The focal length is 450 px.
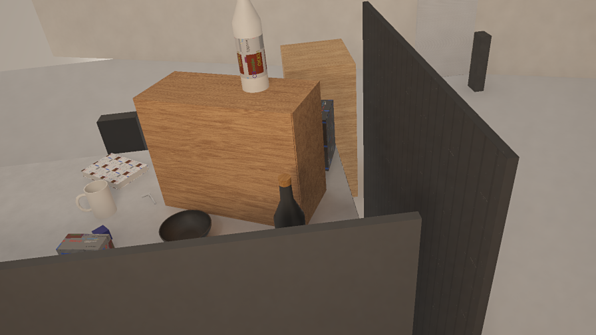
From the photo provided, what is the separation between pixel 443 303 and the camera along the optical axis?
1081mm

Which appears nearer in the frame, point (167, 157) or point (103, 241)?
point (103, 241)

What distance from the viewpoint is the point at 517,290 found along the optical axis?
7.095 feet

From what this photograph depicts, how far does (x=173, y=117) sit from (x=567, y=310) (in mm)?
1923

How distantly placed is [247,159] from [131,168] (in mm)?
631

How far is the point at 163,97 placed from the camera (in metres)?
1.270

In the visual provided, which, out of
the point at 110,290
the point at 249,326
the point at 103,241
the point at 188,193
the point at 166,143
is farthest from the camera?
the point at 188,193

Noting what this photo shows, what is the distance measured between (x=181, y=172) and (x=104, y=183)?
287mm

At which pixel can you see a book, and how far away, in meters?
[115,170], 1.657 meters

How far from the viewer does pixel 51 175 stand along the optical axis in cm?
171.5

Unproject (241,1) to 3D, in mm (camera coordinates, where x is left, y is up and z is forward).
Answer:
(142, 418, 1134)

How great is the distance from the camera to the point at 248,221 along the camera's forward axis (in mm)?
1380

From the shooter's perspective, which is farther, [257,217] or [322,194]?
[322,194]

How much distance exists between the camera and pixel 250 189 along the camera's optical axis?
1305mm

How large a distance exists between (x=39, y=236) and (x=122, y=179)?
32.0 cm

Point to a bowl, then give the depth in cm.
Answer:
(185, 225), 137.4 cm

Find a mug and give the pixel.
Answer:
(98,199)

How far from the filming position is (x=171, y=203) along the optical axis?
146.8 cm

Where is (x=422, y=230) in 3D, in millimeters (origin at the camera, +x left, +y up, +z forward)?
(-327, -167, 1181)

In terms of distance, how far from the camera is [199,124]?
124.0 cm
